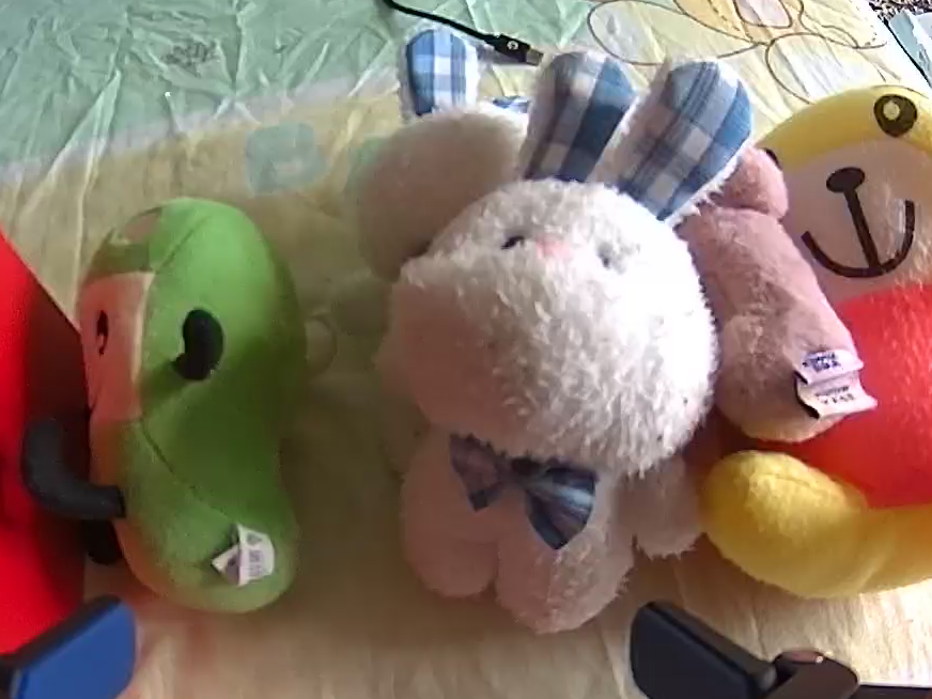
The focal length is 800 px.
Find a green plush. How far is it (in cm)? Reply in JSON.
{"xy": [193, 399], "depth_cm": 21.3}
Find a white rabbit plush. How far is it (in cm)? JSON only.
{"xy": [546, 367], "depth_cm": 16.6}
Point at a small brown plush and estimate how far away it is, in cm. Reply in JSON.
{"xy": [772, 312], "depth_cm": 19.3}
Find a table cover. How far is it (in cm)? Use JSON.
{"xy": [109, 22], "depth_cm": 42.5}
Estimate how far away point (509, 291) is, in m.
0.166
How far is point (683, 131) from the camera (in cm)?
18.0
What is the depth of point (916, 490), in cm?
18.5
